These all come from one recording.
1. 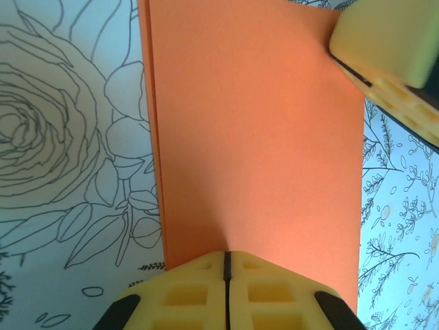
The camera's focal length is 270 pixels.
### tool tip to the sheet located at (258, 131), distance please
about 47 mm

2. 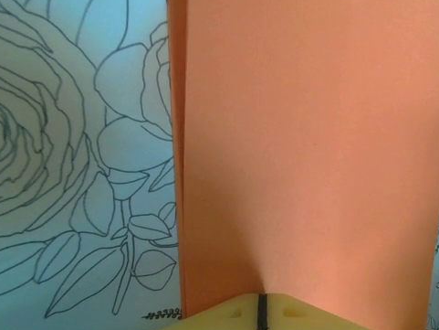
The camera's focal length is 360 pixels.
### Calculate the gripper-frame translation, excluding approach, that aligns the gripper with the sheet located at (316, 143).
right by 14 mm, up by 40 mm

